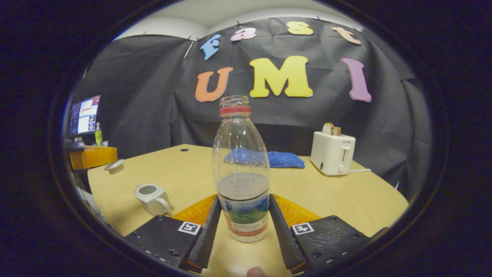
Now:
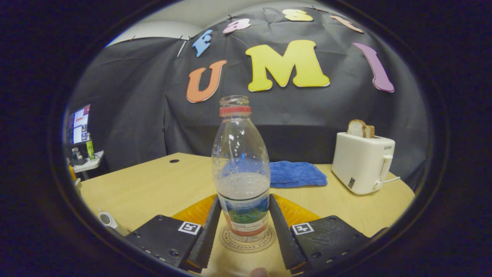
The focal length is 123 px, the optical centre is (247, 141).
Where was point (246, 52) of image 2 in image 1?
[250, 63]
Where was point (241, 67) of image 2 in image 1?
[245, 76]
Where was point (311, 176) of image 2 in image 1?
[293, 160]
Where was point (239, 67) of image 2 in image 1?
[243, 75]
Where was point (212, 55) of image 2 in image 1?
[219, 60]
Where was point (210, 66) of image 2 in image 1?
[218, 71]
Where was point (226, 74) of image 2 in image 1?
[232, 80]
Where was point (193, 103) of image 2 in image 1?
[201, 102]
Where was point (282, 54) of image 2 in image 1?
[279, 68]
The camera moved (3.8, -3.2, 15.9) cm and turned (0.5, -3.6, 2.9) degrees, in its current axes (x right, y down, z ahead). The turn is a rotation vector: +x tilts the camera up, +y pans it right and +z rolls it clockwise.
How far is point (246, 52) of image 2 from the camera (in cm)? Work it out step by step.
In image 1: (250, 63)
Lens distortion: too large to triangulate
Estimated depth ≈ 49.2 cm
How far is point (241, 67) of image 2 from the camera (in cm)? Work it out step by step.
In image 1: (245, 76)
Lens distortion: too large to triangulate
Estimated depth ≈ 52.1 cm
